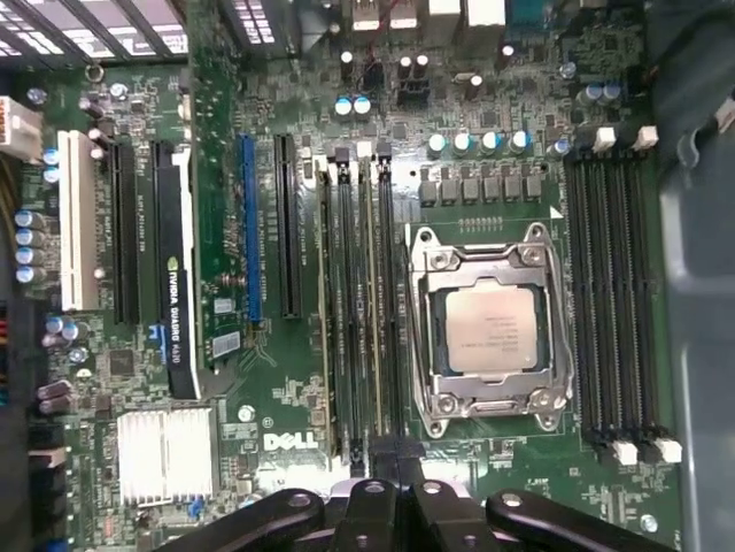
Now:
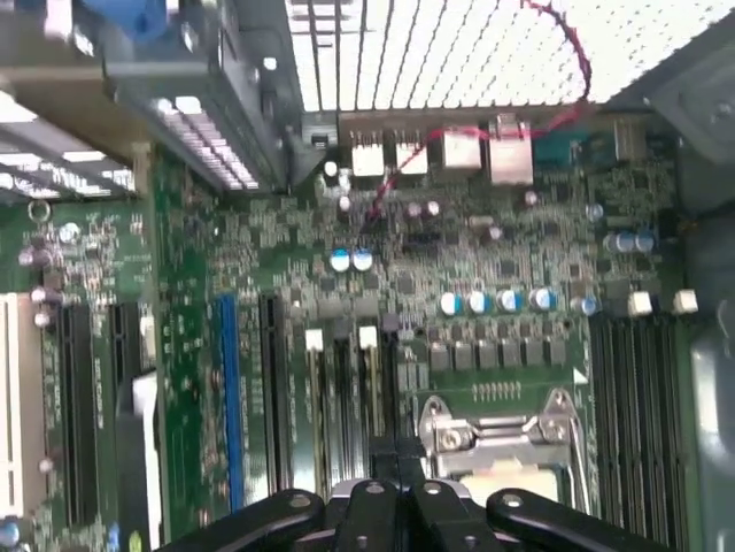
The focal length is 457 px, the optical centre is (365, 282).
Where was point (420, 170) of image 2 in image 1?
[411, 25]
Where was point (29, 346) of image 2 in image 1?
[86, 176]
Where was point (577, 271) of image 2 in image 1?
[552, 121]
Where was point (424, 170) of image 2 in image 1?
[413, 25]
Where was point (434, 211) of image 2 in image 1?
[423, 63]
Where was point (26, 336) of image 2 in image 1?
[84, 167]
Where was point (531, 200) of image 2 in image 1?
[508, 52]
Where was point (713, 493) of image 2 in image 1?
[677, 314]
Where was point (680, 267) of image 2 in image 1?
[647, 118]
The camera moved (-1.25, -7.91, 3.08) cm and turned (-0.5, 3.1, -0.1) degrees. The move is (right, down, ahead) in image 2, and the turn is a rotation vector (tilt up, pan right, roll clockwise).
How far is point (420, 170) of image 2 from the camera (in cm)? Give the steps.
In image 1: (411, 25)
Lens distortion: small
With the camera's turn undone = (411, 25) rotated by (0.5, -3.1, 0.1) degrees = (387, 21)
Disparity in y = 21 - 170 = -149 px
Pixels from centre = 21 - 282 = -261 px
Depth = (focal length * move down - pixels from centre * move ahead) / disparity = (457 * (-7.91) - (-261) * 3.08) / (-149) = (-3614.87 - (-803.88)) / (-149) = -2810.99 / (-149) = 18.9 cm
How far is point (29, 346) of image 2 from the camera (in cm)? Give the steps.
In image 1: (86, 176)
Lens distortion: small
With the camera's turn undone = (86, 176) rotated by (0.5, -3.1, 0.1) degrees = (50, 167)
Disparity in y = 167 - 346 = -179 px
Pixels from centre = 167 - 282 = -115 px
Depth = (focal length * move down - pixels from centre * move ahead) / disparity = (457 * (-7.91) - (-115) * 3.08) / (-179) = (-3614.87 - (-354.2)) / (-179) = -3260.67 / (-179) = 18.2 cm
